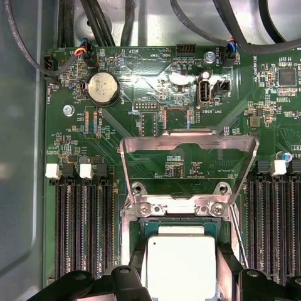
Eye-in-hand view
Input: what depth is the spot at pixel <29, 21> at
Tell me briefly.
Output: 6.1 inches, roughly.
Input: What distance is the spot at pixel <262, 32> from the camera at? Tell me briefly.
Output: It's roughly 7.0 inches from the lens.
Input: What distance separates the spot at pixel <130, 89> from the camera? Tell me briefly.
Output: Depth: 6.6 inches.
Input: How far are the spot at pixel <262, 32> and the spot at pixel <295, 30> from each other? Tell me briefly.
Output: The distance is about 1.0 inches.
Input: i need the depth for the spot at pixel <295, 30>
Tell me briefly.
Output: Around 7.0 inches.
